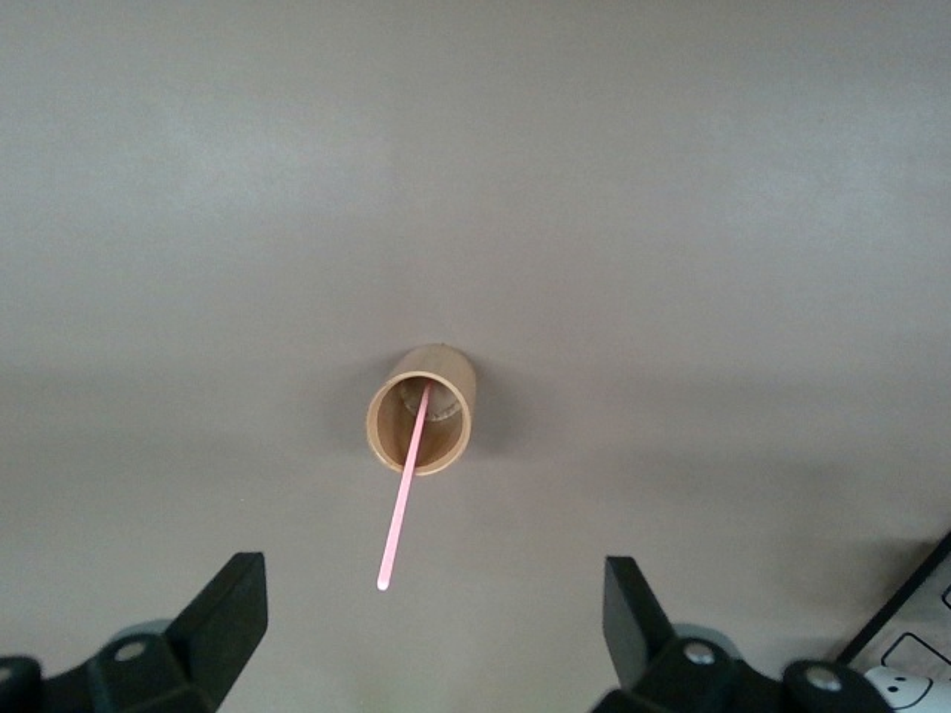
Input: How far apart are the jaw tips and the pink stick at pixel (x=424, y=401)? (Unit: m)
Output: Close to 0.328 metres.
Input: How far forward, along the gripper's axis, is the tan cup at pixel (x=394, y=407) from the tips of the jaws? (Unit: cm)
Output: It's 33.9 centimetres.
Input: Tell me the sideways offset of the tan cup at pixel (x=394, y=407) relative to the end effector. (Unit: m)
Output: Around 0.060 metres left.
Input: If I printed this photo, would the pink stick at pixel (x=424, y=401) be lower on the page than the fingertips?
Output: No.
